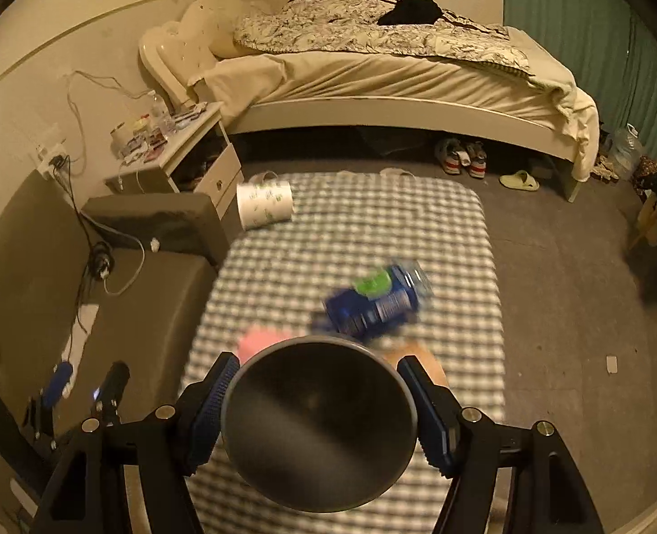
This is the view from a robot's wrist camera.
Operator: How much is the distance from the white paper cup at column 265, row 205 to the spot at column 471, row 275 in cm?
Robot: Approx. 30.5 cm
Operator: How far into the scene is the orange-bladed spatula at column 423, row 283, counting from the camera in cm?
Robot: I don't see the orange-bladed spatula anywhere in the frame.
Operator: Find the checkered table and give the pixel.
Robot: column 455, row 234
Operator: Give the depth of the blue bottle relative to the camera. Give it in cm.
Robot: Approx. 27.2 cm
